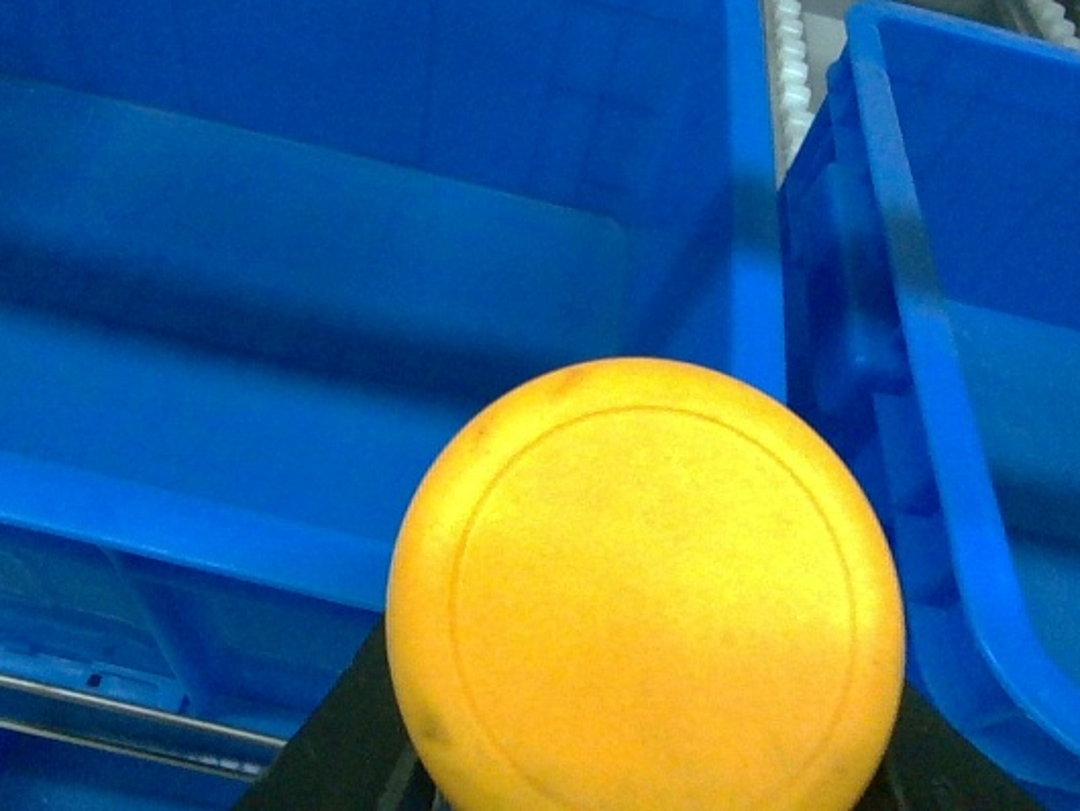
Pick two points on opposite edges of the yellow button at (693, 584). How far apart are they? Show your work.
Physical size ≈ 4.1 cm
Edges: (388, 584), (897, 584)
Size in the image = 897 - 388 = 509 px
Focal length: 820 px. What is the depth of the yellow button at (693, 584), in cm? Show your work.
Depth = focal length · physical size / size in the image = 820 · 4.1 / 509 = 6.6 cm
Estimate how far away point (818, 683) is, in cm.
6.3
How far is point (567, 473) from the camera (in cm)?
6.6
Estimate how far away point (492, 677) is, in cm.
6.2
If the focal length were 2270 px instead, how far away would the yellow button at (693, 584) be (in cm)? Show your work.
Depth = focal length · physical size / size in the image = 2270 · 4.1 / 509 = 18.3 cm
